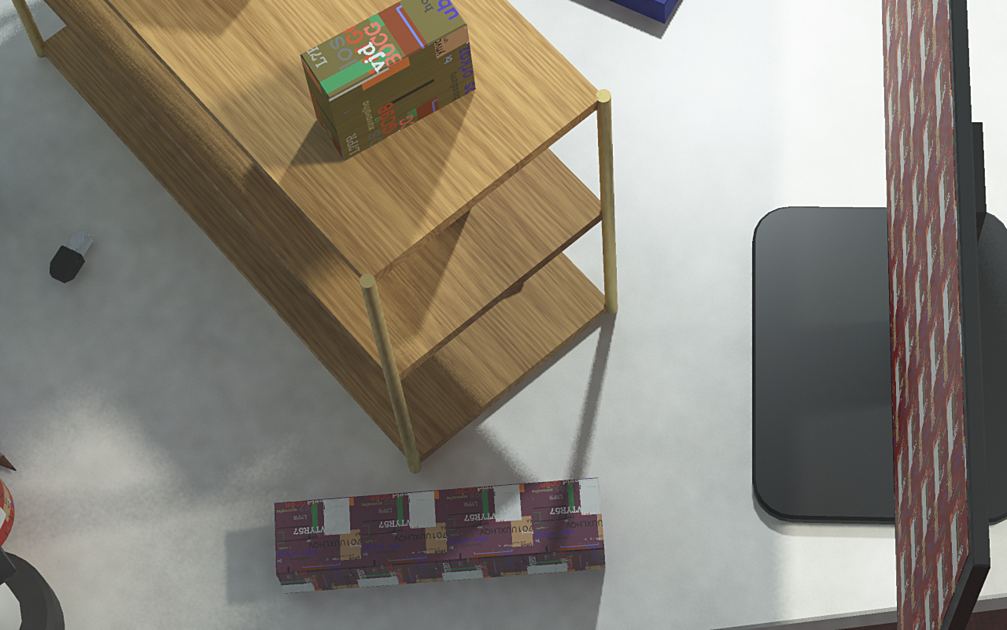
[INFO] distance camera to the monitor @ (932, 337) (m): 1.24
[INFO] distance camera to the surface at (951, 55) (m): 1.18
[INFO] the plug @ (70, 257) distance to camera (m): 1.63
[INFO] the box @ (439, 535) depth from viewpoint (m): 1.50
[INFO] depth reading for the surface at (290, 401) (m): 1.59
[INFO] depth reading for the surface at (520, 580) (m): 1.53
